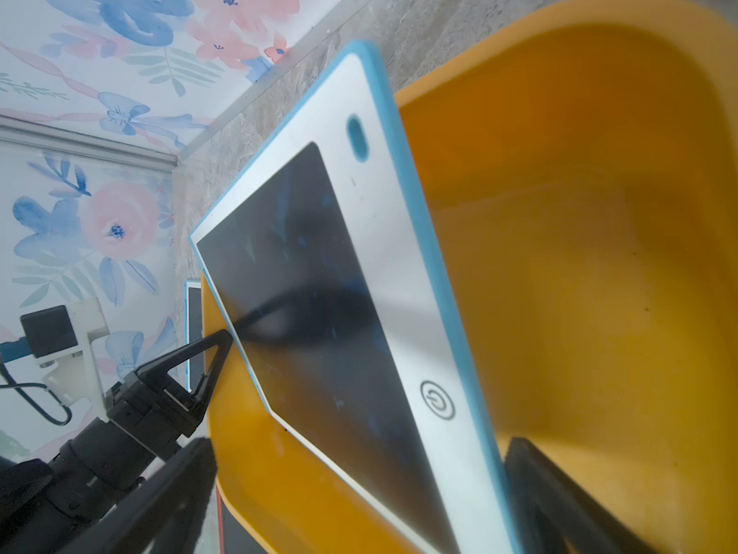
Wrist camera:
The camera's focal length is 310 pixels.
* **the spot at pixel <310, 44> depth (cm):** 28.6
* **distance the spot at pixel <72, 492> to the spot at pixel <370, 155> (cm):** 30.8
* **the spot at pixel <370, 155> camera range (cm):** 8.0
* **the spot at pixel <337, 536> depth value (cm):** 22.3
* **line length the spot at pixel <310, 44> to the spot at pixel <209, 400> (cm):** 32.2
* **the spot at pixel <135, 55> range from camera (cm):** 34.2
